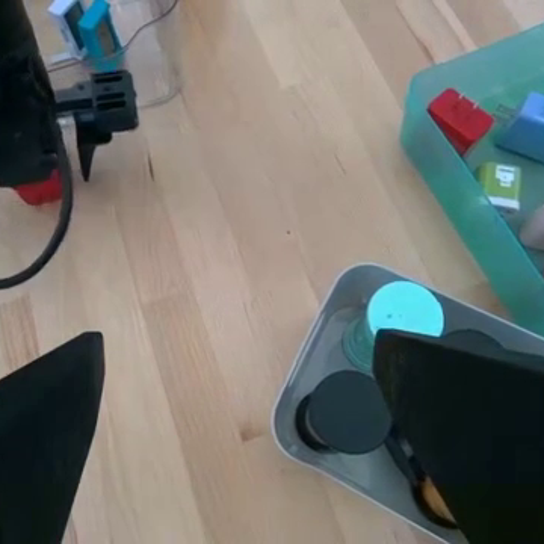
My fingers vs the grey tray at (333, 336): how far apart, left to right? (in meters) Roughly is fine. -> 0.09 meters right
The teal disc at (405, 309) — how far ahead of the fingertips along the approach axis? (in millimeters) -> approx. 172 millimeters
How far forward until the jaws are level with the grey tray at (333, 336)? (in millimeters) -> approx. 253 millimeters
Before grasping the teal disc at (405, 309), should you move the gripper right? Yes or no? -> yes
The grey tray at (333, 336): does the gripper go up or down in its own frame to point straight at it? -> down
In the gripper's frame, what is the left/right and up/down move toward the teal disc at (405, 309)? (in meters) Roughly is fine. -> 0.11 meters right and 0.07 meters down
